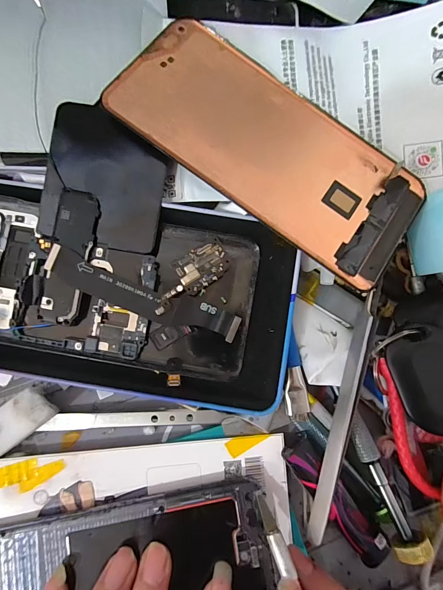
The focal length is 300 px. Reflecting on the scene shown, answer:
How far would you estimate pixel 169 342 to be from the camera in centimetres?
15.3

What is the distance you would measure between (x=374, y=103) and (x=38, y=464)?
0.896 ft

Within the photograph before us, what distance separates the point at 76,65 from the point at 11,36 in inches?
1.31

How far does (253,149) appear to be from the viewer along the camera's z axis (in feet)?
0.518

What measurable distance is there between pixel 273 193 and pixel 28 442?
0.193m

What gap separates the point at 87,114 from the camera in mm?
160

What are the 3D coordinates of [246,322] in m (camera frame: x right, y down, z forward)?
(0.013, 0.015, 0.155)

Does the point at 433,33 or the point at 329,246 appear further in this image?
the point at 433,33

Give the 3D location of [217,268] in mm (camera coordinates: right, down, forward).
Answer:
(-2, -13, 155)

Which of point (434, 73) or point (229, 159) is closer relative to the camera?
point (229, 159)

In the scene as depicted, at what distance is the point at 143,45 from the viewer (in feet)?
0.539

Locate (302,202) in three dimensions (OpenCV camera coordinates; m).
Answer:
(0.040, -0.045, 0.156)

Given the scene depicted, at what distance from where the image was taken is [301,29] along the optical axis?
18.1 centimetres

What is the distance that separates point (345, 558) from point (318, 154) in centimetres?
23.1

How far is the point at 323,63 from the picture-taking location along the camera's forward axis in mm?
179

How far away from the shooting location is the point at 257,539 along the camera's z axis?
0.507ft

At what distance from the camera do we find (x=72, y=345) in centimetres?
14.7

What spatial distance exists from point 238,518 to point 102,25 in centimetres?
26.9

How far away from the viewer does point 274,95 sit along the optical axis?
0.550 ft

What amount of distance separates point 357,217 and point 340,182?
20mm
